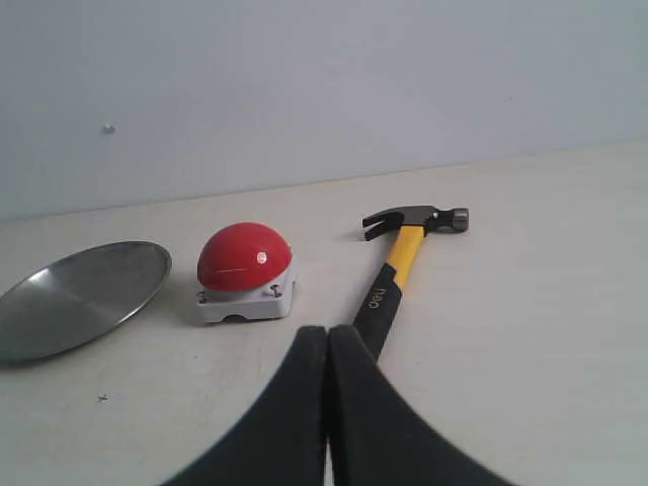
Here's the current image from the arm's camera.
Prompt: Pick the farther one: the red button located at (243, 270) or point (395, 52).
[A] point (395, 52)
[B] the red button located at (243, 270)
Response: [A]

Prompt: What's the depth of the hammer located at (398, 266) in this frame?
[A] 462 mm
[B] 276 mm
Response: [A]

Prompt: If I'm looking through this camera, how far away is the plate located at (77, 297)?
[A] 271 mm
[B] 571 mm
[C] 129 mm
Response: [B]

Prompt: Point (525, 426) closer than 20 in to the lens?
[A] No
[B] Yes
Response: [B]

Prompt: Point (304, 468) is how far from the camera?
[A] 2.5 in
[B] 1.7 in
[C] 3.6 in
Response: [A]

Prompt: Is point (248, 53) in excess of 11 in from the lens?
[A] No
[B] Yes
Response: [B]

